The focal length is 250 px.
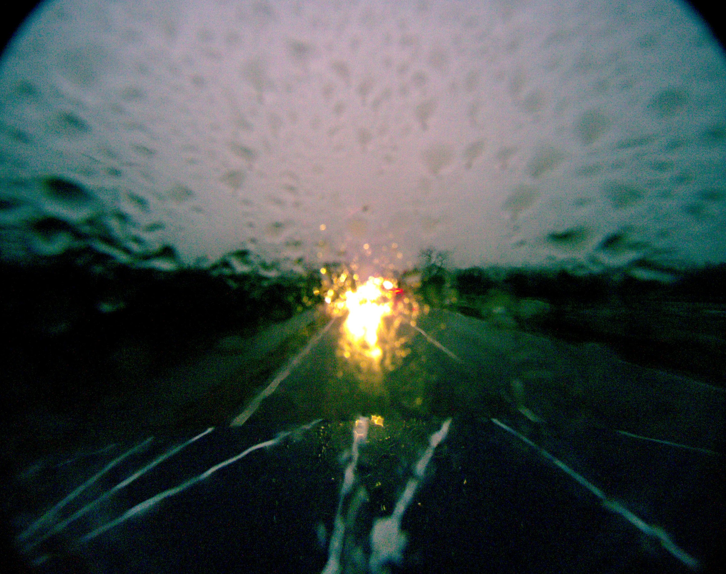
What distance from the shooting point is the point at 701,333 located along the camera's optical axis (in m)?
13.5

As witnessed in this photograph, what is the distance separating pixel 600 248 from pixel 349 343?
160 feet

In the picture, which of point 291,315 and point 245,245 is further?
point 245,245

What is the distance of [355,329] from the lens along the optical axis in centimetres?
1019

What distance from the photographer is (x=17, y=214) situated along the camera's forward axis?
19658 mm

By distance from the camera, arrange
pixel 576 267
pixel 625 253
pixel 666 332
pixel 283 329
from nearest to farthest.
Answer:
pixel 283 329 → pixel 666 332 → pixel 625 253 → pixel 576 267

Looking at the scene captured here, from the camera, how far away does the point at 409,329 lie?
9.91 meters

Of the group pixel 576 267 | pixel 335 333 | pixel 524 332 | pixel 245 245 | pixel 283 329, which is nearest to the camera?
pixel 335 333

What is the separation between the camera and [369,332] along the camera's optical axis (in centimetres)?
953

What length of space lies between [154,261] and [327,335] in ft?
215

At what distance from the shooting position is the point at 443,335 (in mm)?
8803

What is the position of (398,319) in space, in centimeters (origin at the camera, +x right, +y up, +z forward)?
(172, -152, 1285)

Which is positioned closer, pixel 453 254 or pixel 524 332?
pixel 524 332

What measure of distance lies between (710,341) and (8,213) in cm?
4481

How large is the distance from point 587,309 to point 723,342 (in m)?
6.48

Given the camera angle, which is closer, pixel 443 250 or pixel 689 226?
pixel 689 226

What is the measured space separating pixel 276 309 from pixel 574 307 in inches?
704

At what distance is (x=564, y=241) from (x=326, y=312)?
18.2 m

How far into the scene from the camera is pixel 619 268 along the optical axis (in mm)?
38443

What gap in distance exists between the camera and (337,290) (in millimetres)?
60368

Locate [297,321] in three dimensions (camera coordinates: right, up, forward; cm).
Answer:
(-389, -184, 1468)

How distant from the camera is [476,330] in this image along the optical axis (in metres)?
9.82

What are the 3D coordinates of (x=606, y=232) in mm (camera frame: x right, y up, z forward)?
(38069, 8977, 40114)
